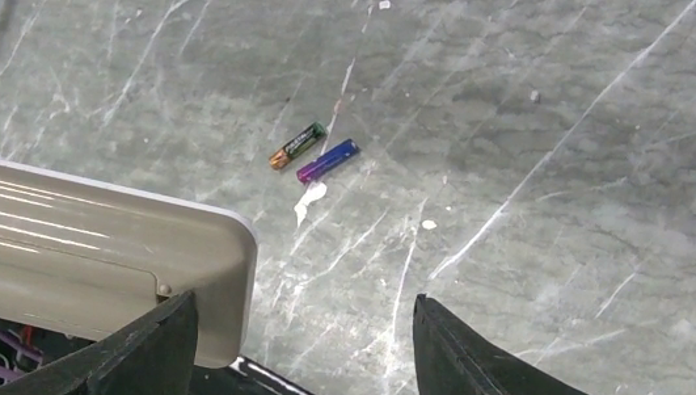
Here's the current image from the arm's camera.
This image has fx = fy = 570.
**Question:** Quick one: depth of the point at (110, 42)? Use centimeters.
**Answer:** ~46.1 cm

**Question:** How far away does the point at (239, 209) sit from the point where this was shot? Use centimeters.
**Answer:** ~40.4 cm

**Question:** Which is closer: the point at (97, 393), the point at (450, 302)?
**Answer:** the point at (97, 393)

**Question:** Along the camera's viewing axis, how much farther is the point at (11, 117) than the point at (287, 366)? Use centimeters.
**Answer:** ~12.4 cm

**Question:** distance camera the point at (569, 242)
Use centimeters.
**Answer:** ~31.9 cm

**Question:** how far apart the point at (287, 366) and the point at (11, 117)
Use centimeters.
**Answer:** ~34.7 cm

